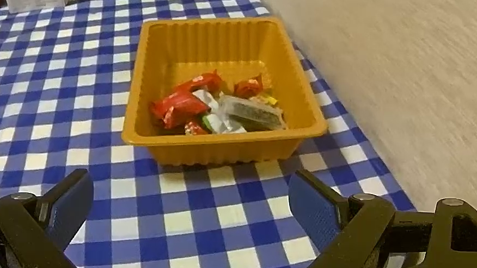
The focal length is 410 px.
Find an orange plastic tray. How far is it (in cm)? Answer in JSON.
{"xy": [178, 49], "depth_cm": 63.7}
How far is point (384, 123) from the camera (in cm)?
45.2
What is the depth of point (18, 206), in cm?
8.6
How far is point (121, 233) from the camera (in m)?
0.388
